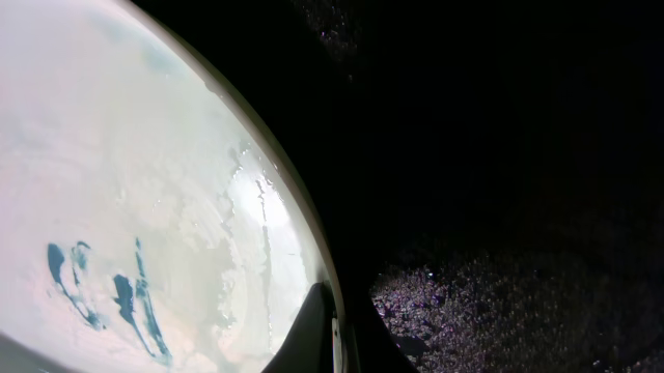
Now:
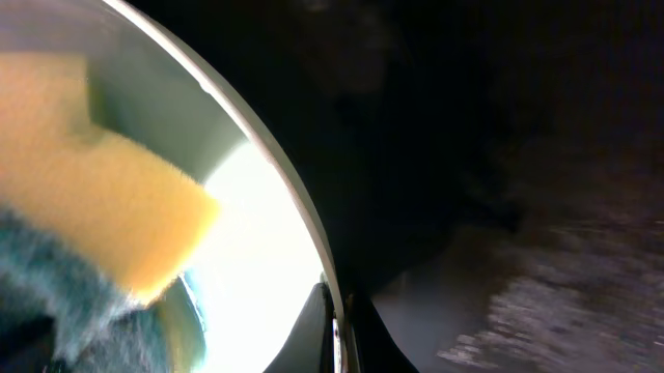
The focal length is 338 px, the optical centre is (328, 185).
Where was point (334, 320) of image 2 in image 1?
on the gripper
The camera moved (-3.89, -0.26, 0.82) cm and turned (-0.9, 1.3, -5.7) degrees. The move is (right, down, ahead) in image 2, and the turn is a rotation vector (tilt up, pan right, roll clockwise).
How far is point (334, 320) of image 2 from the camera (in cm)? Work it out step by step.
In image 1: it moves with the camera, so can't triangulate
Estimated depth ≈ 7.1 cm
